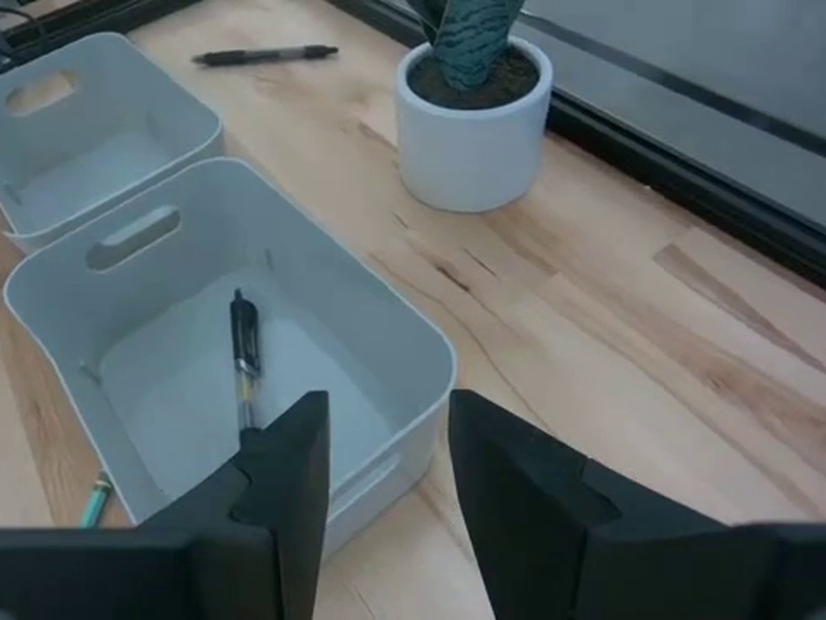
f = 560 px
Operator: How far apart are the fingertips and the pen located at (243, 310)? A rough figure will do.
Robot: 0.23 metres away.
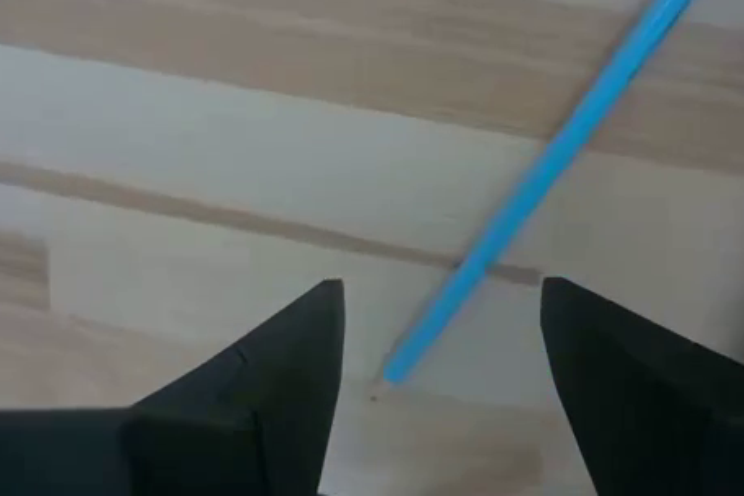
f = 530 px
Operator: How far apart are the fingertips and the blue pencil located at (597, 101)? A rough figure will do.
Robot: 0.07 metres away.
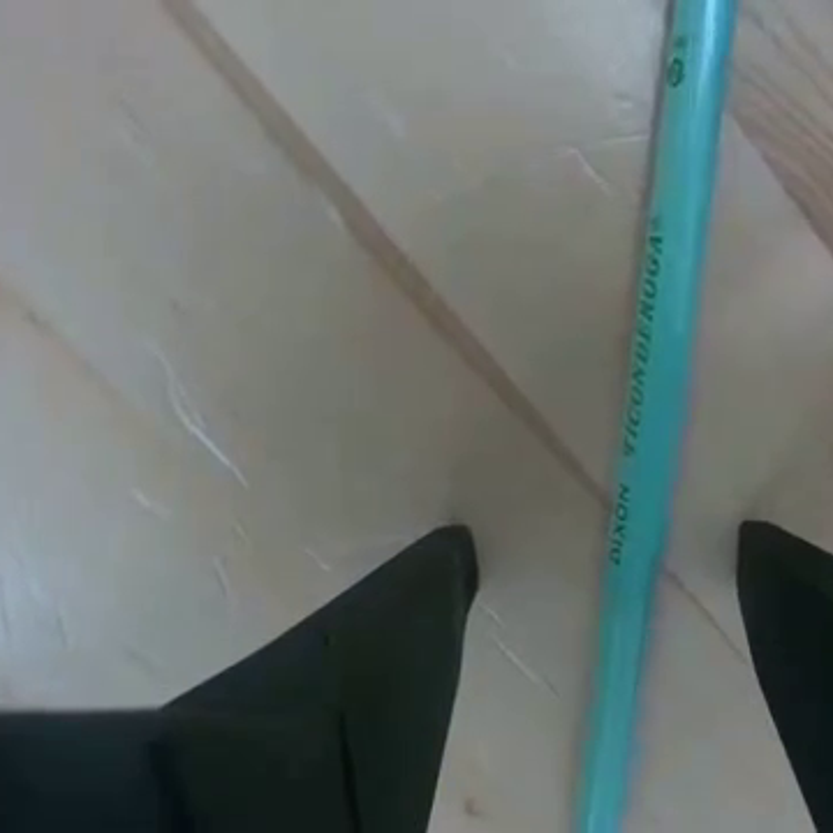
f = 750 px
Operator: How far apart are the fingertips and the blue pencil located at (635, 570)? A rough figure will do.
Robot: 0.01 metres away.
